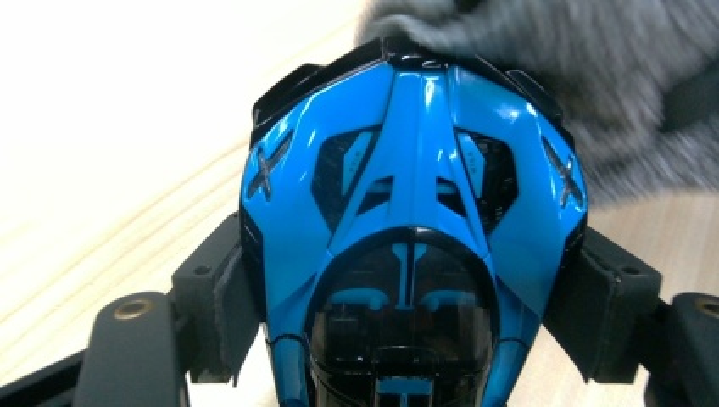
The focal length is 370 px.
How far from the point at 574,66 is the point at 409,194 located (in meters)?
0.057

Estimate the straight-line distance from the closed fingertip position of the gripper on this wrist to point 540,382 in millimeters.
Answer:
129

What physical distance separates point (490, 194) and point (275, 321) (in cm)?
4.8

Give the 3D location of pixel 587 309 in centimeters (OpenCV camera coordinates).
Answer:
(4.0, 1.9, 6.5)

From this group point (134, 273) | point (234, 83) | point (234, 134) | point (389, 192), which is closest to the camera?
point (389, 192)

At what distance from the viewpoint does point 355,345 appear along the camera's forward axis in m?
0.071

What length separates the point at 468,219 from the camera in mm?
65

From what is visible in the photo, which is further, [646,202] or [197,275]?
[646,202]

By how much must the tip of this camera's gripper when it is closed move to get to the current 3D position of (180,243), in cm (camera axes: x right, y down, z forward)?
(-9.9, 1.2, 7.0)

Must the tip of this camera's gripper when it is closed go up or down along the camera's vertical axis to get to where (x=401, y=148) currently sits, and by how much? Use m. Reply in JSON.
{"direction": "up", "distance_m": 0.017}

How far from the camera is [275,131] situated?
66 millimetres

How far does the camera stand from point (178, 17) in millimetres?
265

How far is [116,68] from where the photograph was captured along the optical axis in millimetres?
232

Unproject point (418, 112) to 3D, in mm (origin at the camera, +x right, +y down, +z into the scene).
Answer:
(10, -15, 62)

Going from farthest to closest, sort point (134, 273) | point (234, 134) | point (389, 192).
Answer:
point (234, 134) > point (134, 273) > point (389, 192)

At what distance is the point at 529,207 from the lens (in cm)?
6.4

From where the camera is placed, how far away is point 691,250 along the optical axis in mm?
234

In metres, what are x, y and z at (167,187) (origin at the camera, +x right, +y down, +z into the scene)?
(-0.104, -0.009, 0.198)

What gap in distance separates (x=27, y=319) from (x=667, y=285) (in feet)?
1.087

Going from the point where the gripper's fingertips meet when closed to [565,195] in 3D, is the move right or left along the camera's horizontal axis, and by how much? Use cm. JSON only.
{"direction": "right", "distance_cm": 2.6}

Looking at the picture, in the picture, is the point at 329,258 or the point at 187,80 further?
the point at 187,80

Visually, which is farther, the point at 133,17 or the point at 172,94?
the point at 133,17

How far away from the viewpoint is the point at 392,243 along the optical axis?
0.213ft

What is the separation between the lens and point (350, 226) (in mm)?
65

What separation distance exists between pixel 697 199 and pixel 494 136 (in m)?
0.291

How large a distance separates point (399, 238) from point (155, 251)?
15.8 centimetres

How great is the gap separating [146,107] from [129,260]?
0.099 m
